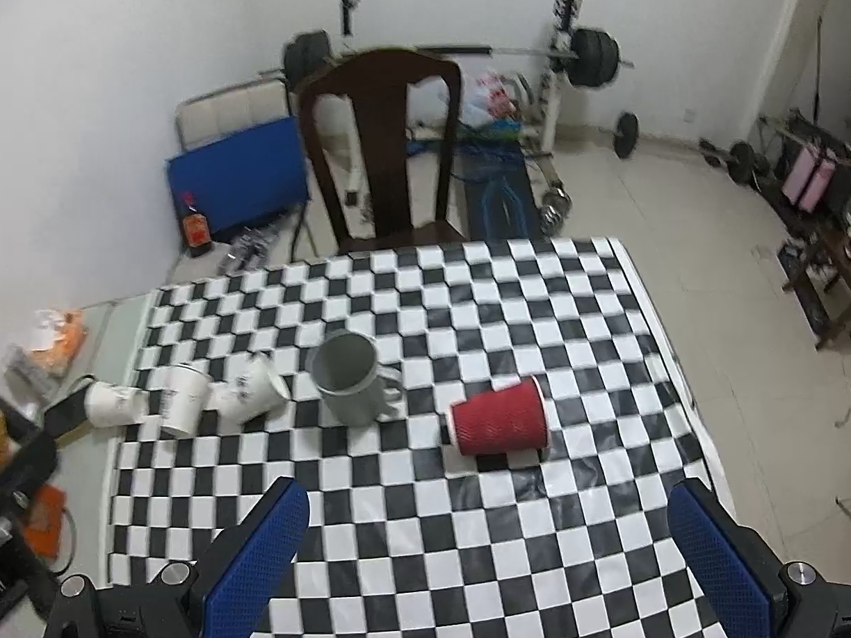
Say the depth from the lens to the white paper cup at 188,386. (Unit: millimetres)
Estimated at 478mm.

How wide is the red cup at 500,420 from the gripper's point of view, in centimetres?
Approximately 7.1cm.

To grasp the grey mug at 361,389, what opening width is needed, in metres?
Something like 0.080m.

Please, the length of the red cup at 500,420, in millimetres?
Best guess, 109mm.

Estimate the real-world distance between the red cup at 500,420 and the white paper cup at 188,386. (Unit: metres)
About 0.422m, straight-line.

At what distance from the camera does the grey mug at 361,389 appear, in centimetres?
About 45.8cm.

